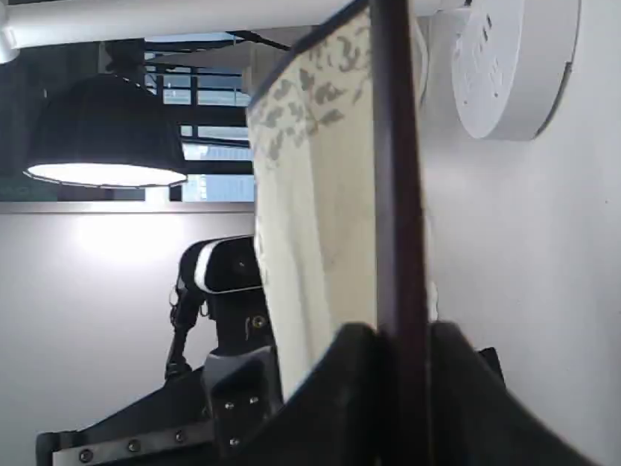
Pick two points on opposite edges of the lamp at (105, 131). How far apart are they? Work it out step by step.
Real size ≈ 59.6 cm
Edges: (105, 74), (105, 187)
Size in pixels = 187 - 74 = 113 px
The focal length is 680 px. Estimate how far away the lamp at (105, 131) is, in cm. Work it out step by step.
Depth = focal length · real size / size in pixels = 680 · 59.6 / 113 = 358.7 cm
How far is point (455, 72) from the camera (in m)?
0.483
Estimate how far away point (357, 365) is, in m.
0.098
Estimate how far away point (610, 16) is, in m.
0.331
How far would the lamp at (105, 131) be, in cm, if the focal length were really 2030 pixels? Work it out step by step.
Depth = focal length · real size / size in pixels = 2030 · 59.6 / 113 = 1070.7 cm
